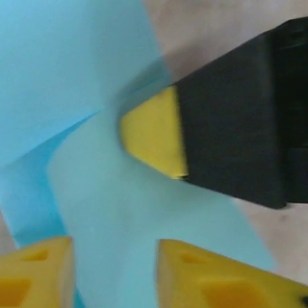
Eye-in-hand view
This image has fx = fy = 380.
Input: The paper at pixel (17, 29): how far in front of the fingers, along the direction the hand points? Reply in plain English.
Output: Along where the gripper points, the separation between its tips and the paper at pixel (17, 29) is 3.0 inches.
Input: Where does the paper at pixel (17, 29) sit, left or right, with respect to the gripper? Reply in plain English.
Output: Aligning the TCP with the paper at pixel (17, 29) requires a shift to the left.
